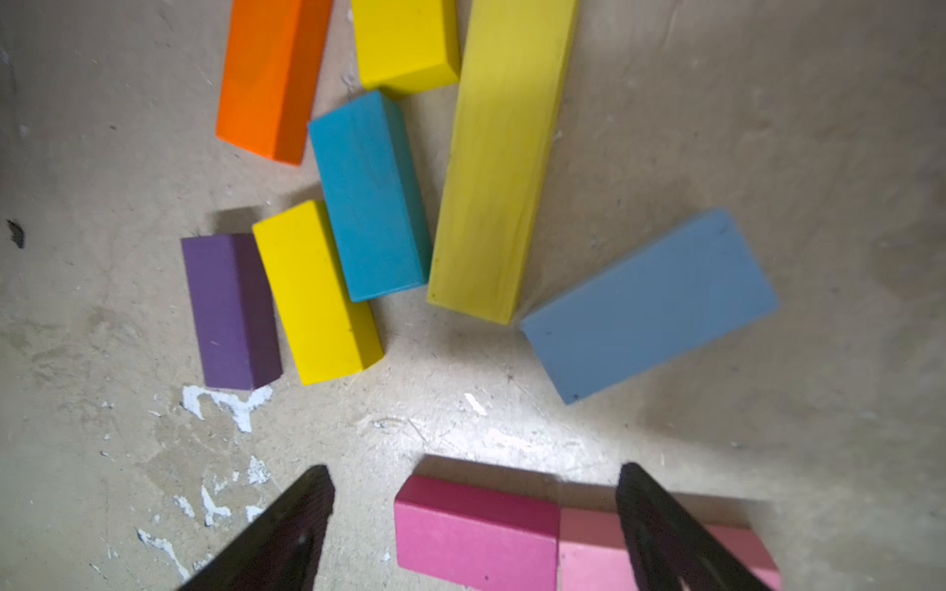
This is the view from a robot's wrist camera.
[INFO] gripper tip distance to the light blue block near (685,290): 7.7 cm
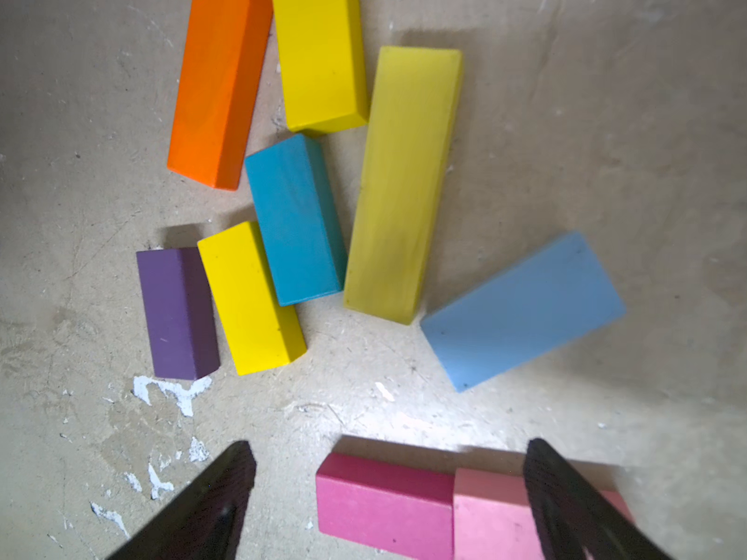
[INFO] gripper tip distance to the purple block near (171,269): 12.7 cm
